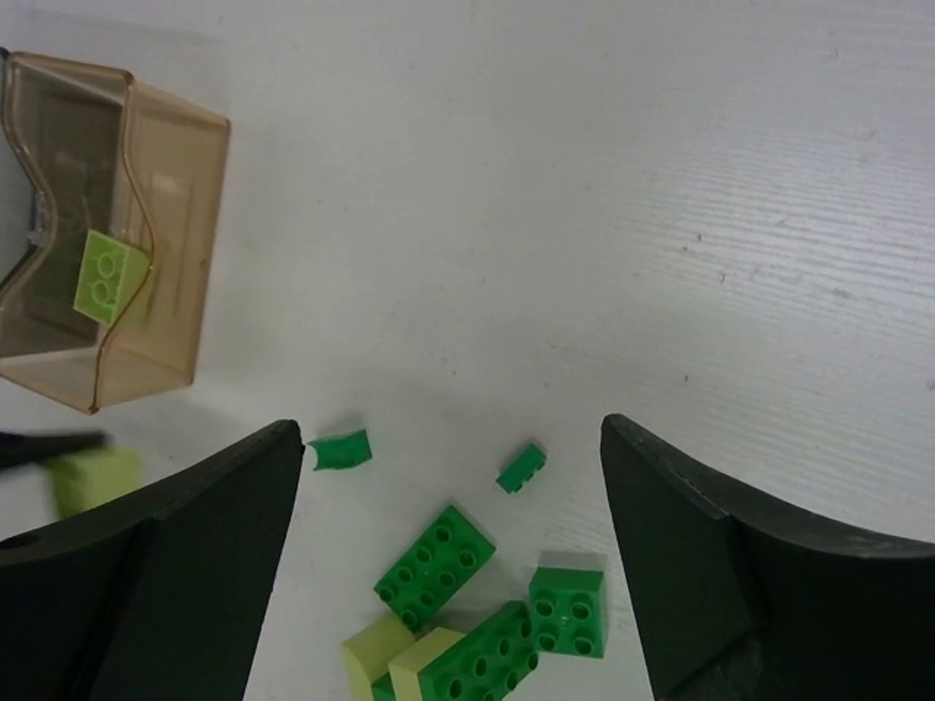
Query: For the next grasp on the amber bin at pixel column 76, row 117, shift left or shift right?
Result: Left.
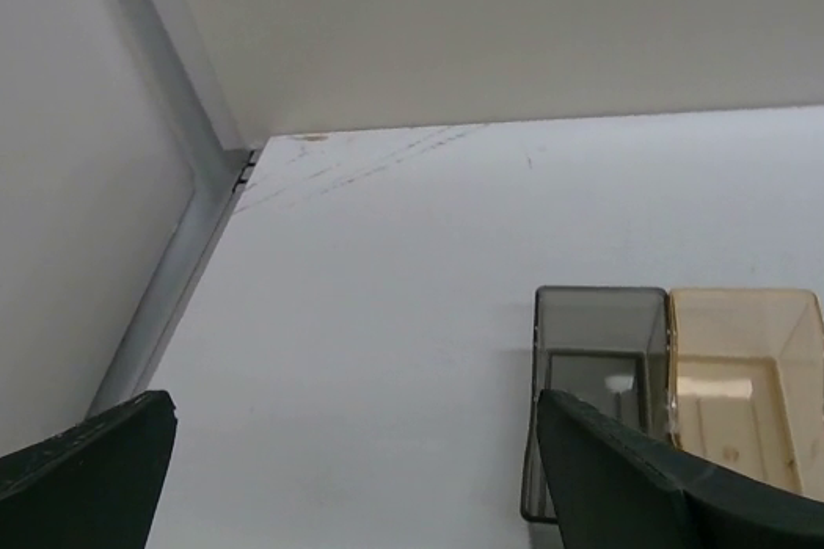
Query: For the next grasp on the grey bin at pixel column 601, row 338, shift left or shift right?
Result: Right.
